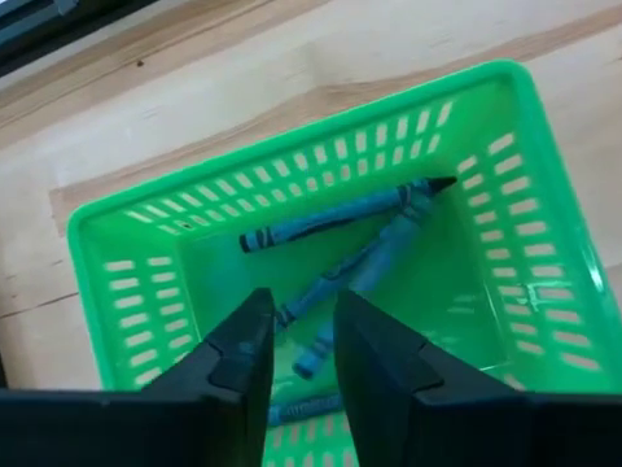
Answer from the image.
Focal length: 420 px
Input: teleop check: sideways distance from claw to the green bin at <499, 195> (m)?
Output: 0.070 m to the right or so.
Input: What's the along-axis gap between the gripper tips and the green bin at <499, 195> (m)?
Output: Approx. 0.044 m.
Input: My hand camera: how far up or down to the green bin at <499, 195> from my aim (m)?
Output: About 0.020 m up.
